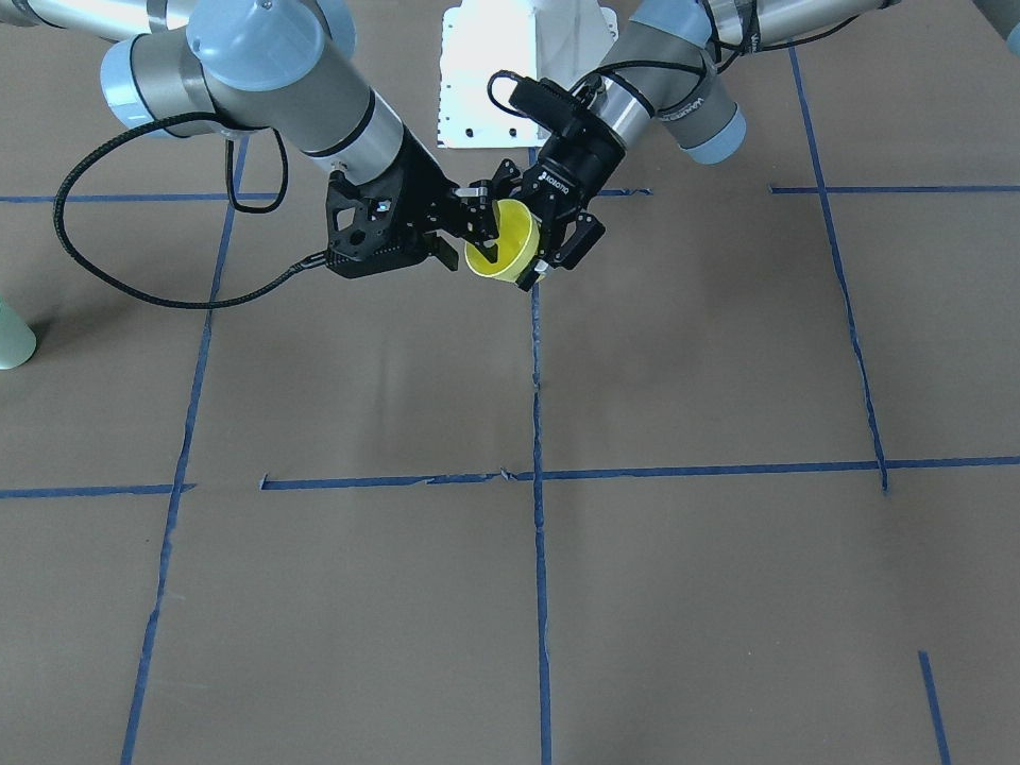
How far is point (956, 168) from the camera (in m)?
1.05
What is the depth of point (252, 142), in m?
1.01
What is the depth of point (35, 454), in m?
0.82
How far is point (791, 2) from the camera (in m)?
0.84
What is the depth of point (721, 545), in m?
0.81
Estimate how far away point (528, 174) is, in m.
0.78
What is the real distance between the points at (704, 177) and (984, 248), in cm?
39.1
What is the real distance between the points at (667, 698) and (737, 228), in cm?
59.6
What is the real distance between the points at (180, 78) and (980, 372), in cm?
90.0
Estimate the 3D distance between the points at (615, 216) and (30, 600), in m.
0.80
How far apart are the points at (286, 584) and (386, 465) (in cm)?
16.1
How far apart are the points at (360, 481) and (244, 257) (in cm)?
34.2
